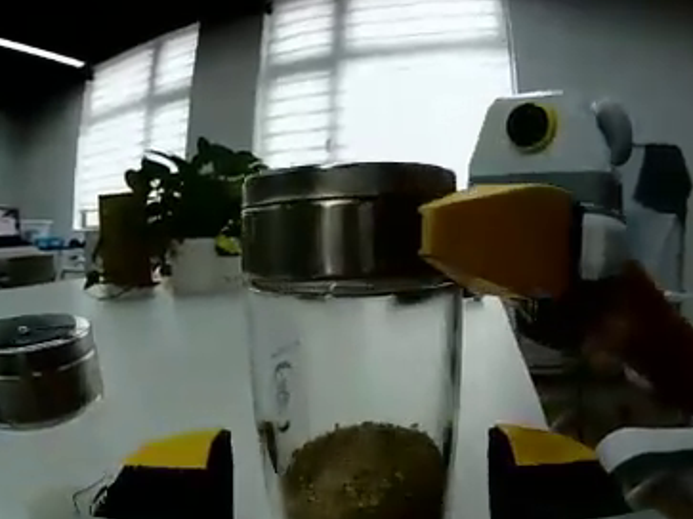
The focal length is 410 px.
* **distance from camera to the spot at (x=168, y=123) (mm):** 2958
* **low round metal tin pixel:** (x=27, y=369)
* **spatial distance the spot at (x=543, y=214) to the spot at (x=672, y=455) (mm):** 404
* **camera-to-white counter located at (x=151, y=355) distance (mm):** 443
